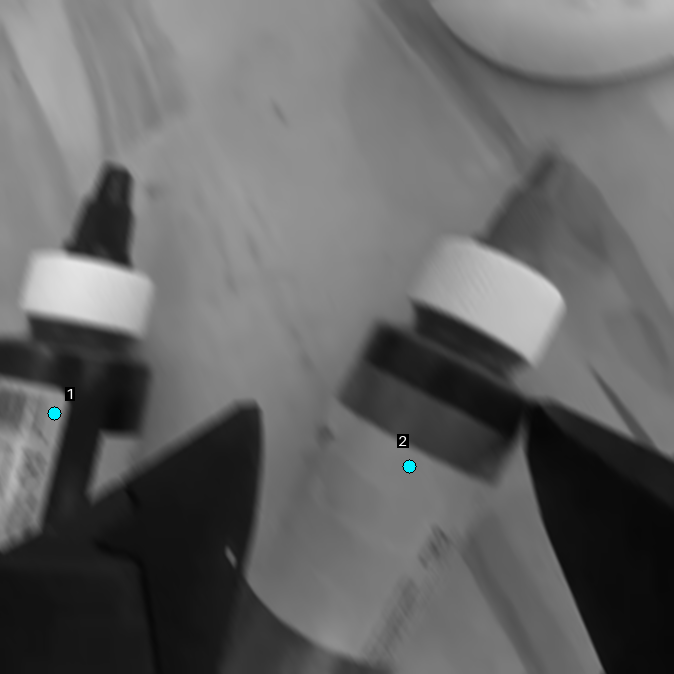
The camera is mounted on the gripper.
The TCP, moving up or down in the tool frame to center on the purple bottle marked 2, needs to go 0.1 cm down.
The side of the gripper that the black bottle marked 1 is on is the left.
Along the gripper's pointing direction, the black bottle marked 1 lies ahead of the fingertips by 1.4 cm.
